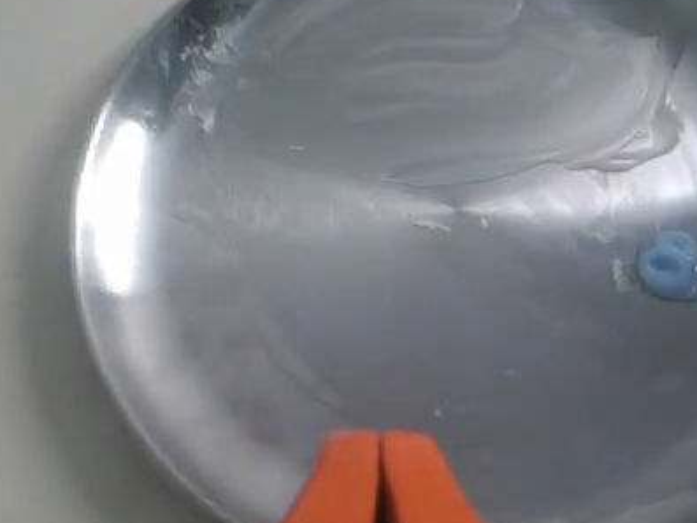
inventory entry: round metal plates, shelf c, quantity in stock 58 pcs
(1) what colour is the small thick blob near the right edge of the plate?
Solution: light blue
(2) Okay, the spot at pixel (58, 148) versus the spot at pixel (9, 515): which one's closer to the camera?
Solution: The spot at pixel (9, 515).
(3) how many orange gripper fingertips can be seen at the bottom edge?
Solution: two
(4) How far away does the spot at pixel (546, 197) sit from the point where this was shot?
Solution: 30.3 cm.
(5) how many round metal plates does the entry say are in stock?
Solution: 58 pcs
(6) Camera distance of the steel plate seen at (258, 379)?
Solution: 27.7 cm.
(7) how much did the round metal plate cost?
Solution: i can't tell its price from a photo.
